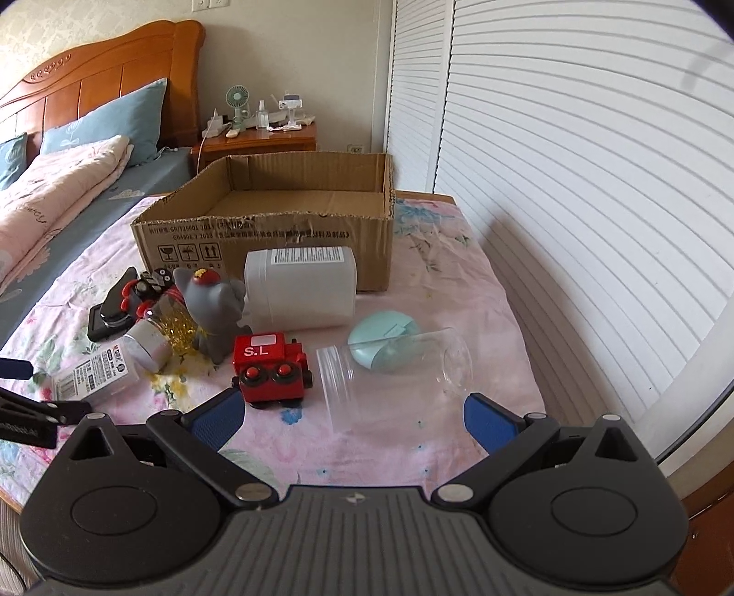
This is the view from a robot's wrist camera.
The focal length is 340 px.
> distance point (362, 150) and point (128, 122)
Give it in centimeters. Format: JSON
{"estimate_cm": 107.9}
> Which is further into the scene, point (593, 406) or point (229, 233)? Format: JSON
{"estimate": "point (593, 406)"}
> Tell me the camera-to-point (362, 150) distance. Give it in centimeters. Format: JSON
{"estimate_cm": 152.8}
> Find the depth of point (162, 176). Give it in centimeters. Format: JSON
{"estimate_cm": 91.0}
